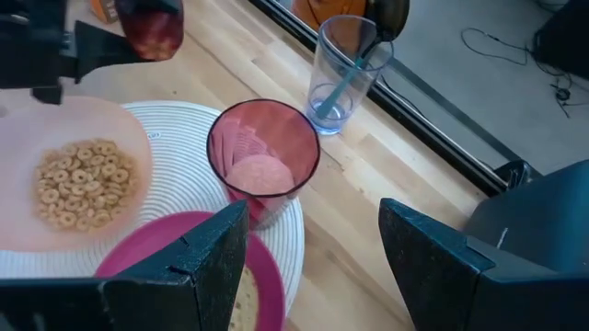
Centering the claw on the teal-handled spoon near column 340, row 87 means moving it 4.8 cm to the right and 1.7 cm up.
To reach the pink cup near column 264, row 161, the hand has to go left.
The gripper's remaining advance to be level with the teal-handled spoon near column 340, row 87 is 26.2 cm.
The approach depth from the fingertips to the pink cup near column 264, row 161 is about 21.8 cm.
